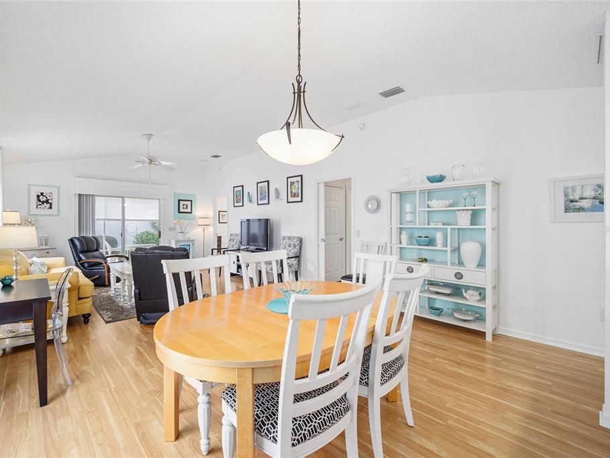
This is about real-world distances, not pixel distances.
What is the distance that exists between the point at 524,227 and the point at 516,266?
0.44 m

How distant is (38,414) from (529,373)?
3620 mm

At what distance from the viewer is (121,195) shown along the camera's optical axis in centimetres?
711

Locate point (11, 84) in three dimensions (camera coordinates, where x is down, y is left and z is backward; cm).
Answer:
(-119, 243, -240)

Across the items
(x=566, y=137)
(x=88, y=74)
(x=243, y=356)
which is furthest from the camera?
(x=566, y=137)

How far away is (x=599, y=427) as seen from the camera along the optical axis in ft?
6.01

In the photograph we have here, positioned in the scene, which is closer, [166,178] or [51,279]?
[51,279]

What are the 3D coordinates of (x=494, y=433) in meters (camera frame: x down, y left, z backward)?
(1.21, -1.12, -1.76)

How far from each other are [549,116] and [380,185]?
1956mm

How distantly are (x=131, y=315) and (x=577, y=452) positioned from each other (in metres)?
4.34

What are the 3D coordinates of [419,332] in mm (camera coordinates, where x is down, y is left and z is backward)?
(1164, -1278, -3338)

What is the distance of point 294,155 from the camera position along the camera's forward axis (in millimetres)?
1928

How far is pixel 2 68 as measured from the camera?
2134mm

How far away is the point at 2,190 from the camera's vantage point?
528 centimetres

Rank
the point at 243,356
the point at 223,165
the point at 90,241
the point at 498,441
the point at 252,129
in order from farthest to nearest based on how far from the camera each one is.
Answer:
the point at 223,165 → the point at 90,241 → the point at 252,129 → the point at 498,441 → the point at 243,356

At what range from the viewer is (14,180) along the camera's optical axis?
5.81 metres

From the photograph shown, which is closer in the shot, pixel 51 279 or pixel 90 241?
pixel 51 279

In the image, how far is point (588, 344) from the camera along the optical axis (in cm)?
285

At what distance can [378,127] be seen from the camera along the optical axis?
4357mm

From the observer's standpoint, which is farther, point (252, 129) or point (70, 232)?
point (70, 232)

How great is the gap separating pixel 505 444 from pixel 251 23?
3.18m

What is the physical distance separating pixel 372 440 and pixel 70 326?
3.67 meters

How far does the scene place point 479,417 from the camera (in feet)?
6.25
